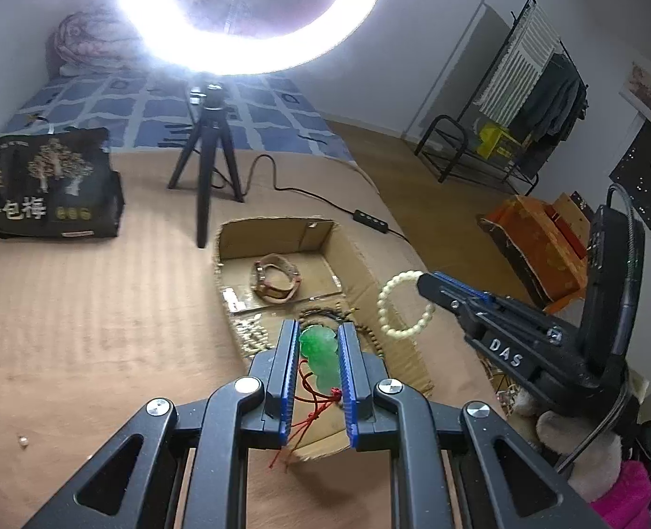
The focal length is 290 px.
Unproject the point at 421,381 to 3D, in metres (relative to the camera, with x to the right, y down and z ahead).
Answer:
(0.103, 0.125, 0.280)

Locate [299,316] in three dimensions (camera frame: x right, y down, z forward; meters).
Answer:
(-0.030, 0.060, 0.333)

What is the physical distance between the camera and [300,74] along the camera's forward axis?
1379 millimetres

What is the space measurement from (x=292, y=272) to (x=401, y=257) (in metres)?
0.225

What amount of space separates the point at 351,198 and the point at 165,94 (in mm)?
605

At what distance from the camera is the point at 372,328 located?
1.126 ft

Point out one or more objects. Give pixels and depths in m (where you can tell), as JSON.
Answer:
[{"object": "cream bead bracelet", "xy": [403, 306]}, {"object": "green carved pendant", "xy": [318, 355], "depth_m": 0.110}, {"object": "tan strap bracelet", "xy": [276, 277]}]

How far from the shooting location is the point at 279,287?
34.8 cm

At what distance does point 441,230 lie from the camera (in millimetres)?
1319

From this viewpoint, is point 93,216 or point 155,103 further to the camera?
point 155,103

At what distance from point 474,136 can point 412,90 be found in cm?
53.1

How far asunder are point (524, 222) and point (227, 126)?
5.118 feet

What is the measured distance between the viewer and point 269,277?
353 mm

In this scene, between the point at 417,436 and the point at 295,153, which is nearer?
the point at 417,436

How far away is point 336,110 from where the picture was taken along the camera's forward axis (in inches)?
65.63

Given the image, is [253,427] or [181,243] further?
[181,243]

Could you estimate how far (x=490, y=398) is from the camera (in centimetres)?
36.9

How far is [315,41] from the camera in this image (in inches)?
9.12
